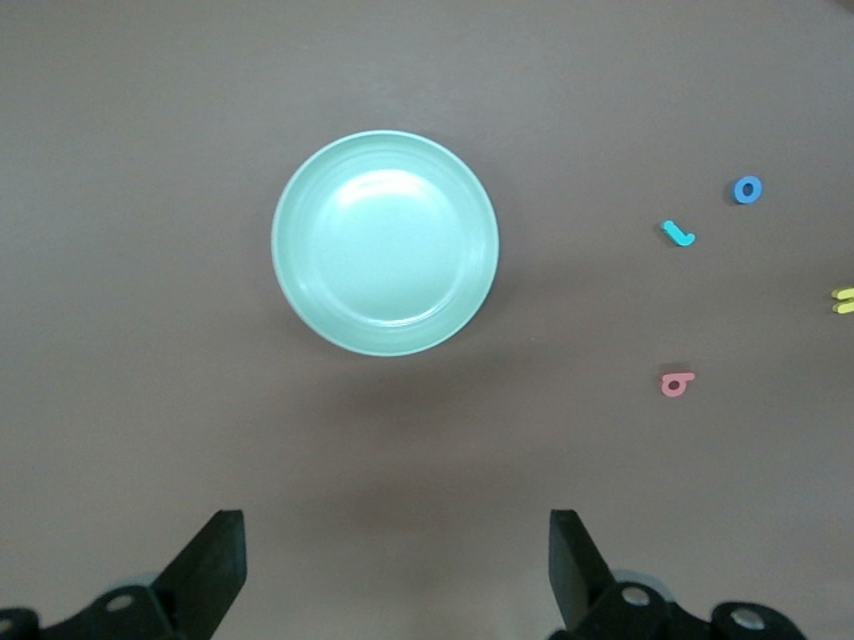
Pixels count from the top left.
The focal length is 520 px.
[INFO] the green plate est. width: 19.7cm.
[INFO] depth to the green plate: 47.0cm.
